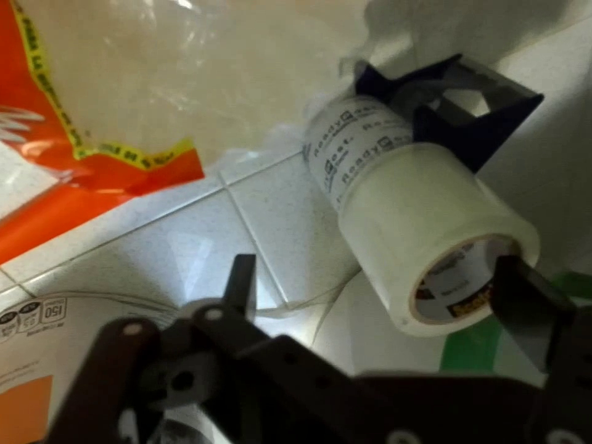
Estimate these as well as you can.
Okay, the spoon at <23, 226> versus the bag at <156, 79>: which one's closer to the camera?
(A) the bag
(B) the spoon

A

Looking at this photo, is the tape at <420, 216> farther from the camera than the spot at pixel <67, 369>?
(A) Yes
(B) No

B

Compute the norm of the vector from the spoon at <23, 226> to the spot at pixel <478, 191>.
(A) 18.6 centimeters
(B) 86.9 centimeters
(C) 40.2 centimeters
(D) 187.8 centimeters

A

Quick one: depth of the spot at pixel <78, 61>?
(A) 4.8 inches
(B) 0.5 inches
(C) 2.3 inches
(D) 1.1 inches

A

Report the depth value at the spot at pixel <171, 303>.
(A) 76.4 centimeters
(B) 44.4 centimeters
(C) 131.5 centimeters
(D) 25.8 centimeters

D

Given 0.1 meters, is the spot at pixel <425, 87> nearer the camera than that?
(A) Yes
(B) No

B

